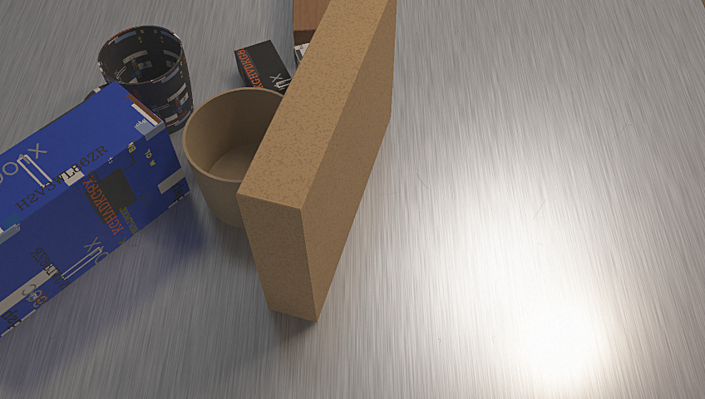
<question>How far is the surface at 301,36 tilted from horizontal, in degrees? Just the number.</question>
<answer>90</answer>
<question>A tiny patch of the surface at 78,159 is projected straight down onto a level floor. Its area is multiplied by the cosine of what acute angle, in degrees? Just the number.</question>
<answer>0</answer>
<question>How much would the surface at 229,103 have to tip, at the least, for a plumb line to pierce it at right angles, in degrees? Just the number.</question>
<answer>89</answer>
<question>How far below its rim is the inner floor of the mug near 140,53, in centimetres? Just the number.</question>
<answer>7.9</answer>
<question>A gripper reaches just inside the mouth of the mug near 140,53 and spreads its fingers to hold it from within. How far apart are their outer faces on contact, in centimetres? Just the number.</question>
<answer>7.4</answer>
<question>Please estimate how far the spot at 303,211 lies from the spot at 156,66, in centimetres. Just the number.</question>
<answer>33.9</answer>
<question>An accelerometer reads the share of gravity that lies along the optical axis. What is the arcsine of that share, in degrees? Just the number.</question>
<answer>56</answer>
